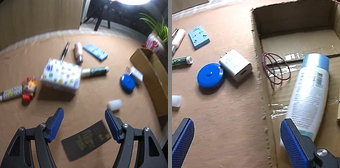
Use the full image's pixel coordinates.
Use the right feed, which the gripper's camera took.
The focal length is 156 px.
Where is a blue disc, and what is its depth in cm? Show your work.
Pixel: (209, 78)
Edge pixels: (197, 82), (223, 72)
Apparent size = sqrt((223 - 197)**2 + (82 - 72)**2) = 28 px
Physical size ~ 5.0 cm
Depth = focal length * physical size / apparent size = 156 * 5.0 / 28 = 27.9 cm
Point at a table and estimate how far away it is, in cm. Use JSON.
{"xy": [226, 157], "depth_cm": 19.9}
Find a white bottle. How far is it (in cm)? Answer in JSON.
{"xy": [307, 97], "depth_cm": 17.7}
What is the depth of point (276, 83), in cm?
22.5
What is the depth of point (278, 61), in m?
0.253
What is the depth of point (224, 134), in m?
0.218
